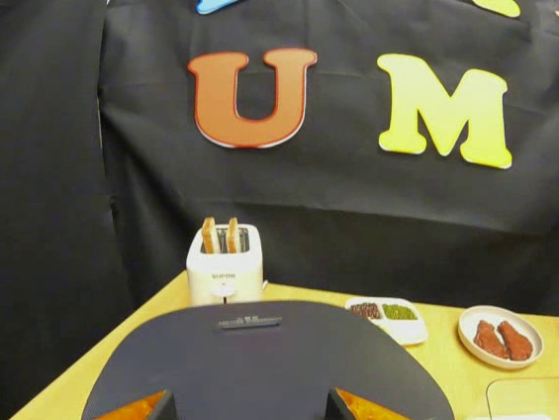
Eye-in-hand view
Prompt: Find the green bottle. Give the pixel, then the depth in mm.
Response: No green bottle in view, so I can't say.

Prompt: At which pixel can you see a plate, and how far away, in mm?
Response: (x=501, y=337), 465 mm

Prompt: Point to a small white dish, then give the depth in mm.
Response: (x=390, y=316), 559 mm

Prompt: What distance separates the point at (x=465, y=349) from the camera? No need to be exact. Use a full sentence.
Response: The depth of the point at (x=465, y=349) is 455 mm.

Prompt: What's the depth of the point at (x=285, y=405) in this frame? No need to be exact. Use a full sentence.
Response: Relative to the camera, the point at (x=285, y=405) sits at a depth of 132 mm.

